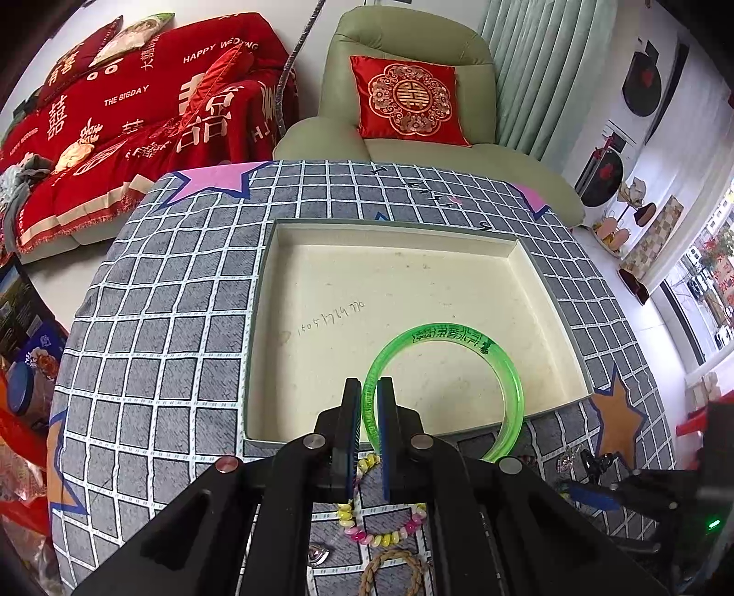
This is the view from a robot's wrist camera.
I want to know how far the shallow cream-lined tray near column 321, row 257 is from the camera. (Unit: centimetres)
Looks like 28.5 centimetres.
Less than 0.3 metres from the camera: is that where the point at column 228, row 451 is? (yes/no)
Yes
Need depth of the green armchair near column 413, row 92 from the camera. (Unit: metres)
That's 0.765 metres.
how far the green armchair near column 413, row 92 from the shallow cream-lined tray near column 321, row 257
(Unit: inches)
35.1 inches or so.
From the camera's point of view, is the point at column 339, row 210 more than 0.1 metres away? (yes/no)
Yes
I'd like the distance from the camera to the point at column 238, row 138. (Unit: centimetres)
Its depth is about 62.4 centimetres.
